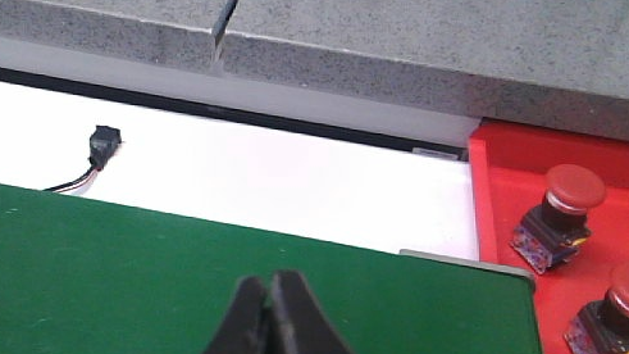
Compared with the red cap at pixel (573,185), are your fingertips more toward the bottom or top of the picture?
Bottom.
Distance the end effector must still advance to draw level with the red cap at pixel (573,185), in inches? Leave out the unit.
11.1
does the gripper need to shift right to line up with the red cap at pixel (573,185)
Yep.
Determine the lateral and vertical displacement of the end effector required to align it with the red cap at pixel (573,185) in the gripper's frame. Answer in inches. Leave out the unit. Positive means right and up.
7.7, -3.7
